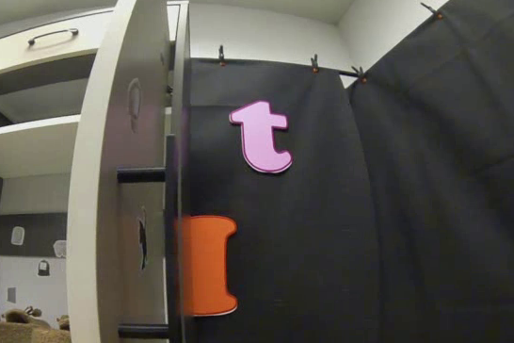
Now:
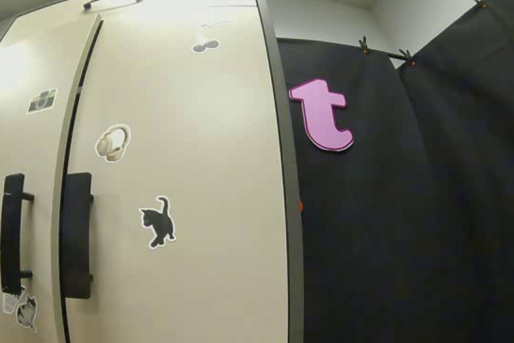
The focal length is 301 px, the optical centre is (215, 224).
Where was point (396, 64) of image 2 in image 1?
[347, 82]
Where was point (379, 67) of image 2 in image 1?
[327, 85]
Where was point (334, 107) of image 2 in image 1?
[274, 129]
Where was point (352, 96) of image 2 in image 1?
[295, 117]
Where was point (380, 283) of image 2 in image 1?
[317, 306]
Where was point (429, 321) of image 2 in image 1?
out of view
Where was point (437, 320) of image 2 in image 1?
out of view
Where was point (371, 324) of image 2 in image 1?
out of view
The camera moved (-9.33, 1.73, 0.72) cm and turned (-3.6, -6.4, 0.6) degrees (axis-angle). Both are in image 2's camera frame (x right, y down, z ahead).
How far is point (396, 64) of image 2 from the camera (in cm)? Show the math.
Same point in image 1: (347, 82)
Lens distortion: too large to triangulate
Depth by eye ~ 77.4 cm
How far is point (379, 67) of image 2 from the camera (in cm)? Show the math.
Same point in image 1: (327, 85)
Lens distortion: too large to triangulate
Depth by eye ~ 76.4 cm
